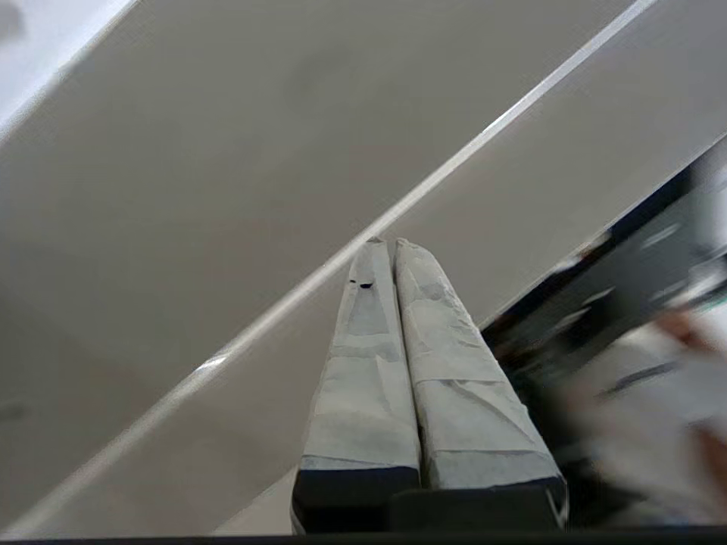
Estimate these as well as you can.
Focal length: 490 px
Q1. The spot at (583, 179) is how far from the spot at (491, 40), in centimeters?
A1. Roughly 6.4 cm

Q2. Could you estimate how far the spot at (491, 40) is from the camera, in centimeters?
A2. Roughly 19.3 cm

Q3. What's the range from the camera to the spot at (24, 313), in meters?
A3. Roughly 0.226 m

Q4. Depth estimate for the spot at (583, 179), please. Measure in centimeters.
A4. Roughly 18.7 cm

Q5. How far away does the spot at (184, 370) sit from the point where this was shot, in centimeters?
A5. Roughly 20.9 cm

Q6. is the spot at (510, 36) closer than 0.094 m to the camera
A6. No

